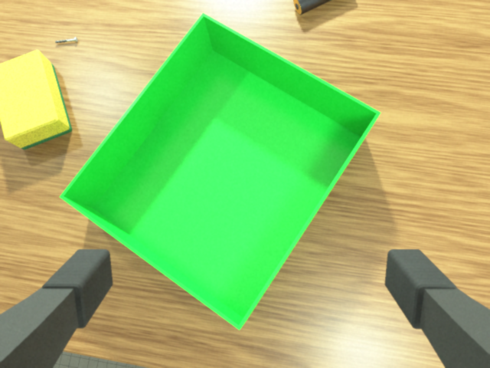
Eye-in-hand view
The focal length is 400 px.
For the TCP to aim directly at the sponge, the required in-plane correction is 9 inches left and 1 inch up.
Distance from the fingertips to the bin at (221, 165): 13 inches.
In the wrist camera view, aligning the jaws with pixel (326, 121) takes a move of 3 inches right and 0 inches up.
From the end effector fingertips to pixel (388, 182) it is 13 inches.
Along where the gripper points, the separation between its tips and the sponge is 13 inches.
